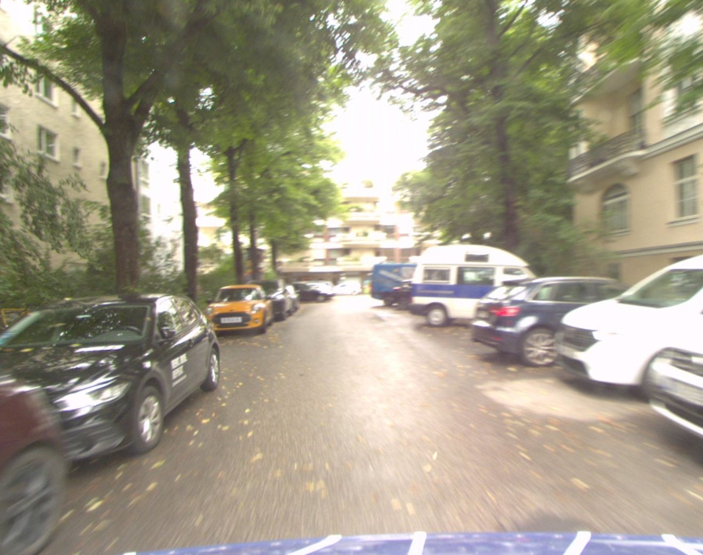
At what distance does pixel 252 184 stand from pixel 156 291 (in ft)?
48.0

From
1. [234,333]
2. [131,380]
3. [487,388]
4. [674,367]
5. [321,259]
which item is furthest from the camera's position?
[321,259]

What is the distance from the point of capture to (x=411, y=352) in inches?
397

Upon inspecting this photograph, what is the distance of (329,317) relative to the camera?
67.3 feet

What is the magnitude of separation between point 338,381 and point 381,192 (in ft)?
165

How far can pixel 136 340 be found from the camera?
20.2 ft

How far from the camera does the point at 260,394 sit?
7386 millimetres

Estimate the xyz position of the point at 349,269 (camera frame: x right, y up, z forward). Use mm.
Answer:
(240, 876, 58514)

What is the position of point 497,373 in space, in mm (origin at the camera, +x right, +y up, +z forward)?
(2446, -1583, 7727)

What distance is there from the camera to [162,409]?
520 centimetres

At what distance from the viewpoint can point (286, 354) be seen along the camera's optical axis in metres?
10.9

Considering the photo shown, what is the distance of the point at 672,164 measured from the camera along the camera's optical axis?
17687mm

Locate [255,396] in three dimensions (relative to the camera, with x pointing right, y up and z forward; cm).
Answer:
(-133, -174, 731)

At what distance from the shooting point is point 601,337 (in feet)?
17.2

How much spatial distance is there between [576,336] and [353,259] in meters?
51.1

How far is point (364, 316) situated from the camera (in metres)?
20.3

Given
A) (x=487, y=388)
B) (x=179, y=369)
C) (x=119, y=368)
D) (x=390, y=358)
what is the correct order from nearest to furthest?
(x=119, y=368)
(x=179, y=369)
(x=487, y=388)
(x=390, y=358)

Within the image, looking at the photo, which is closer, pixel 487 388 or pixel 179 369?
pixel 179 369

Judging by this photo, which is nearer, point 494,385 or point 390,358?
point 494,385

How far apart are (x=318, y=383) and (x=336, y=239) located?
51.4 meters

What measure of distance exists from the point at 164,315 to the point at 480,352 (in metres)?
4.81

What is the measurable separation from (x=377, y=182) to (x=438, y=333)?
4496 centimetres

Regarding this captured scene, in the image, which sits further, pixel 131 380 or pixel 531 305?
pixel 531 305
